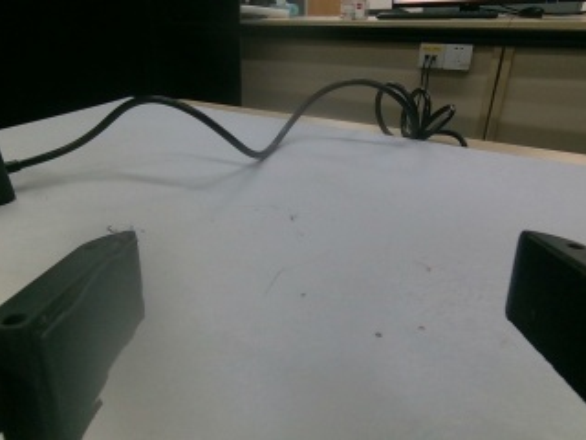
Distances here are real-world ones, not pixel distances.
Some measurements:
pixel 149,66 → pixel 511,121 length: 47.8 inches
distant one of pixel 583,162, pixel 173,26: Pixel 173,26
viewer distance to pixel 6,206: 12.4 inches
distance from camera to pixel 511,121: 54.2 inches
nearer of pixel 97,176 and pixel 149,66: Pixel 97,176
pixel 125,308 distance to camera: 3.1 inches
